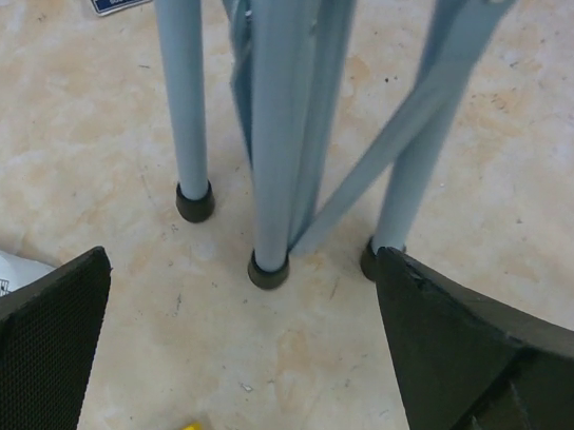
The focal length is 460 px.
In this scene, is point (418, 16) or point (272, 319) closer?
point (272, 319)

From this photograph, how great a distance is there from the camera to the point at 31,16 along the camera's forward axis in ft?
0.918

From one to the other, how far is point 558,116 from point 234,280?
195 mm

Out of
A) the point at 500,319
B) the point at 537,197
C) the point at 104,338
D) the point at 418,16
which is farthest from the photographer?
the point at 418,16

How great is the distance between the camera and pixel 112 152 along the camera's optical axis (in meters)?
0.251

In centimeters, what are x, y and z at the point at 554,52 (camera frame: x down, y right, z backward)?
(-9.3, 15.1, -27.0)

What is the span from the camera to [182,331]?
22.4 cm

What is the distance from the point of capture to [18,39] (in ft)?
0.899

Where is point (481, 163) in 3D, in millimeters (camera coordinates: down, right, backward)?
(-27, 102, -250)

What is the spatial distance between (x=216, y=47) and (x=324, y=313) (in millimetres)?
168

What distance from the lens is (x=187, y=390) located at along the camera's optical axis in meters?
0.216

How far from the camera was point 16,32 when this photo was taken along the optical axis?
27.6 centimetres

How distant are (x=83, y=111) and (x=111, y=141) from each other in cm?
2.8

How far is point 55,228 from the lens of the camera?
238 millimetres

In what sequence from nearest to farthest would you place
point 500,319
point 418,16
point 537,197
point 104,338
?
point 500,319 < point 104,338 < point 537,197 < point 418,16

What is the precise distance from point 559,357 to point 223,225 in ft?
0.612

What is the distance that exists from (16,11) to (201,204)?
0.197 m

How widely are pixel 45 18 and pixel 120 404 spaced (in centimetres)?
24.2

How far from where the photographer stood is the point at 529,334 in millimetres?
84

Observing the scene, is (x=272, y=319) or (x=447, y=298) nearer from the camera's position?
(x=447, y=298)

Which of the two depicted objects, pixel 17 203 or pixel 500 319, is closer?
pixel 500 319

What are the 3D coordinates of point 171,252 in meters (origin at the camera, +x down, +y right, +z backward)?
(0.020, -0.061, -0.235)

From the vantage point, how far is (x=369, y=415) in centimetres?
21.4
